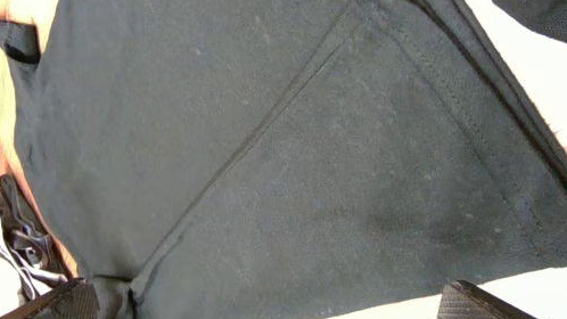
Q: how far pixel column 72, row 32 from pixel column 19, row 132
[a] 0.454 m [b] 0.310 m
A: b
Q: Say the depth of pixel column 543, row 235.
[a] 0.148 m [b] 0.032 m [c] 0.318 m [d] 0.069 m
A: a
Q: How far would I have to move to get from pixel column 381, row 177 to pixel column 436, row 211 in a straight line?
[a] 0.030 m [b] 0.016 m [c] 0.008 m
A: a
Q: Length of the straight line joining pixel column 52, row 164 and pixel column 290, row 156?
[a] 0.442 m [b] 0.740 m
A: a
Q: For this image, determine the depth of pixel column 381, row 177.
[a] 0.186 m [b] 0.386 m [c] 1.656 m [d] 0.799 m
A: a
